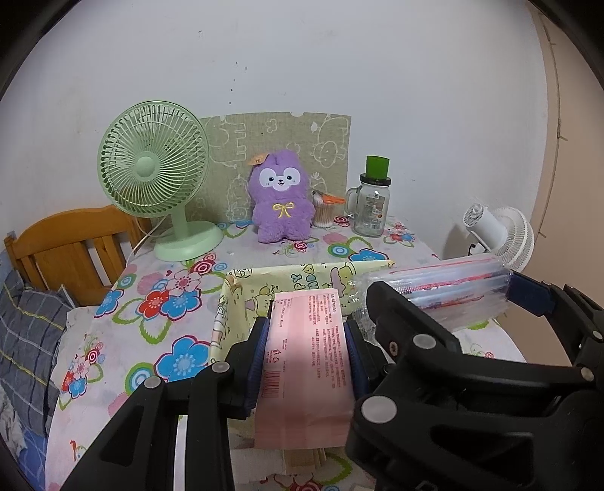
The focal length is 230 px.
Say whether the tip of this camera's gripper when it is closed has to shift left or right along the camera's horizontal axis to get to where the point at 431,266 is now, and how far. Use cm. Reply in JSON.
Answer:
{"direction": "right", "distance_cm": 7.4}

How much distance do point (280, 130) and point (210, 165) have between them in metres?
0.20

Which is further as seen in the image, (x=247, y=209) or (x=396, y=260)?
(x=247, y=209)

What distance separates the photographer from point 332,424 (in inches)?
2.89

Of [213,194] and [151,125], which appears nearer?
[151,125]

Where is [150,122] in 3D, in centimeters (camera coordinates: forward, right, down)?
(25.7, -24.4, -22.4)

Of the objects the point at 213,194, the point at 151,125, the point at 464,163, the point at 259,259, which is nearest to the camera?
the point at 151,125

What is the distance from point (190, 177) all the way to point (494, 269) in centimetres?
42.2

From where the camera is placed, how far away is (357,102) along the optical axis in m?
0.48

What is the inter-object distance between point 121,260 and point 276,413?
748mm

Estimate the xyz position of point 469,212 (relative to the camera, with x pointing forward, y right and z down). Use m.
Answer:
(0.608, 0.542, -0.171)

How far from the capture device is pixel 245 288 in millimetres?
252

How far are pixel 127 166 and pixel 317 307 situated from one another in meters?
0.38

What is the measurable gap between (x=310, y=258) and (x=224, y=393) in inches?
15.43

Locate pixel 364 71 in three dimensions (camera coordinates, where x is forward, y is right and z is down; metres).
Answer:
(0.430, 0.156, -0.494)

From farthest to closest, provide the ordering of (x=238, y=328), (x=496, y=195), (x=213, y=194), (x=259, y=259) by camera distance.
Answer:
1. (x=496, y=195)
2. (x=213, y=194)
3. (x=259, y=259)
4. (x=238, y=328)

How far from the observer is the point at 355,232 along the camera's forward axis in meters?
0.55

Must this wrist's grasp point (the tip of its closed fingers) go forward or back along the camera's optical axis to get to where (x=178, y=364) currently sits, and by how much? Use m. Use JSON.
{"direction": "forward", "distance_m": 0.111}

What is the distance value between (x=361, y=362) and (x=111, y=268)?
0.81 meters

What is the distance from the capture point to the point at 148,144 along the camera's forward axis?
0.27 meters

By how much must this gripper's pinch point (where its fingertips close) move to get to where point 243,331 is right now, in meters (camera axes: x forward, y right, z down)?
(0.113, -0.067, 0.039)

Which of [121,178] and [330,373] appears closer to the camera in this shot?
[330,373]

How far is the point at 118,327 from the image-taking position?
27.4cm

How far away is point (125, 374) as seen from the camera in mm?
211

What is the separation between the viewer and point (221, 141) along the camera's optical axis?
1.596 feet

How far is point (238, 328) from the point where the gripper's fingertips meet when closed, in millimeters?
123

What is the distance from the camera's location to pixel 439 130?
1.759ft
